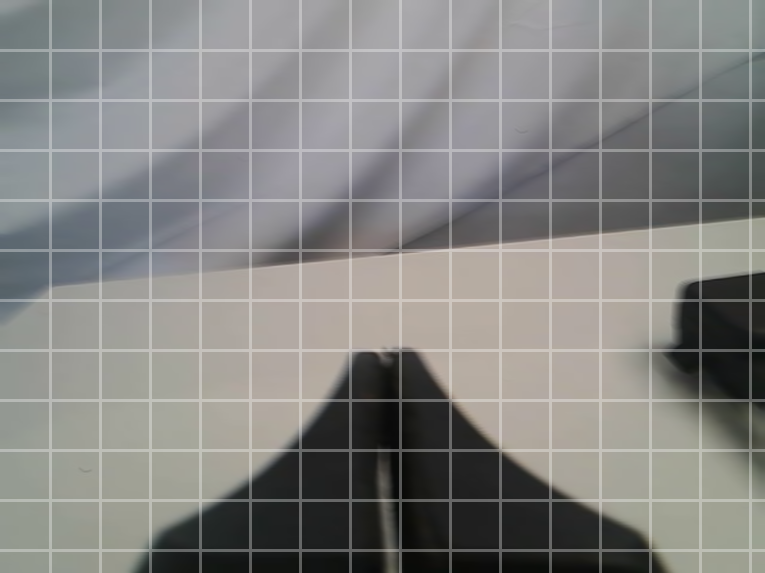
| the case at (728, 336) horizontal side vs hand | right |
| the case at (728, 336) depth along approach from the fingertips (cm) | 26 |
